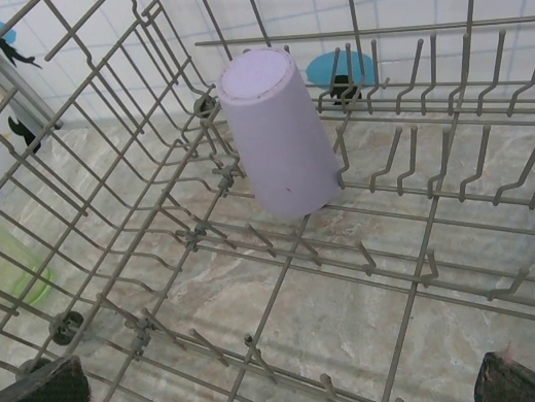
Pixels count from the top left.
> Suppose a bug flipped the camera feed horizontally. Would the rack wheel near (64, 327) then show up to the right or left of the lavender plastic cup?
right
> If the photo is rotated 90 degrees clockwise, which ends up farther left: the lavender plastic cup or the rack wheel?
the rack wheel
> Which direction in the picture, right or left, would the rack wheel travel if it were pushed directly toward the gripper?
right
